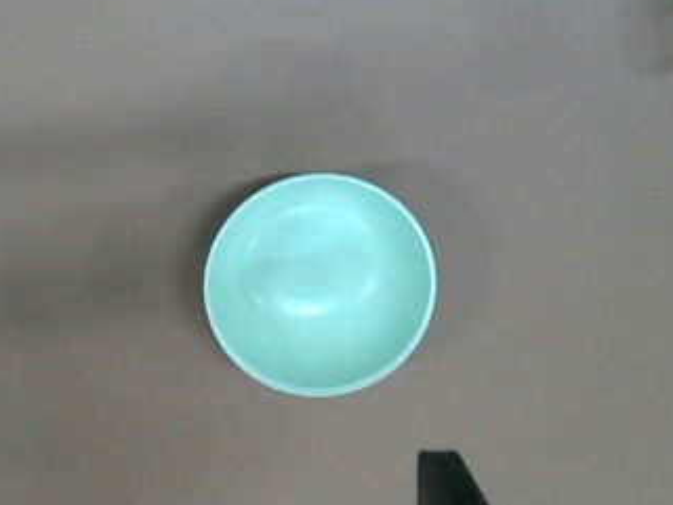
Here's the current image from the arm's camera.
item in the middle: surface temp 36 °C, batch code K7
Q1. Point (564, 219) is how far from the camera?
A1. 53.2 cm

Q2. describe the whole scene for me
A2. A round mint-green bowl sits near the middle of a plain grey-brown surface, seen from above. It looks empty, with light reflecting off the inside. A dark piece, probably part of the gripper, pokes in at the bottom edge, and there's a dark patch in the top right corner.

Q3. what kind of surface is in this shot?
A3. It's a plain, smooth grey-brown surface with some soft shadows on it.

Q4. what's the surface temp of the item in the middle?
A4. Its surface temp is 36 °C.

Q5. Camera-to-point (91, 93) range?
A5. 47.3 cm

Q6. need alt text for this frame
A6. Top-down view of an empty mint-green bowl on a plain grey-brown surface.

